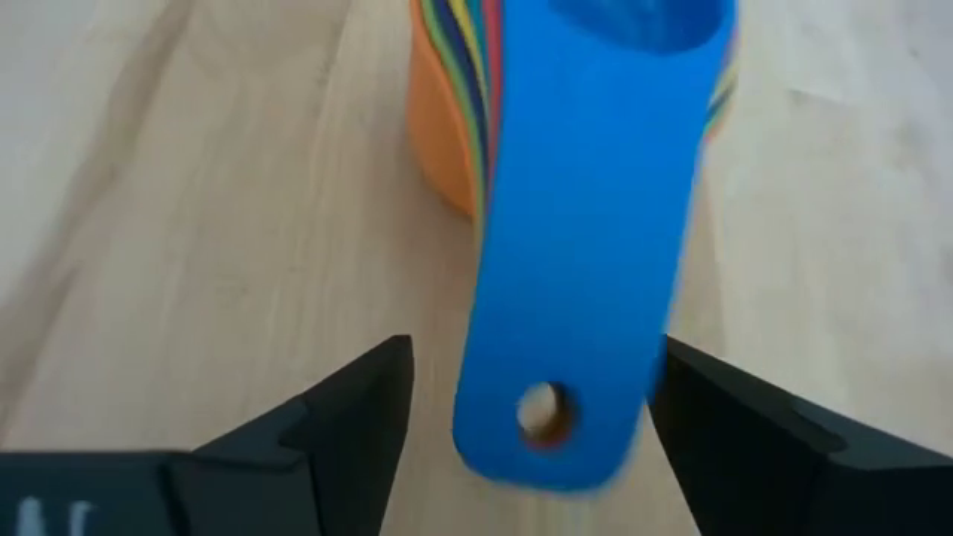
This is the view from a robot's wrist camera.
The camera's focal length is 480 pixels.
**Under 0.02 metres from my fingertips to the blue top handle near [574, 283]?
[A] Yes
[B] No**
[B] No

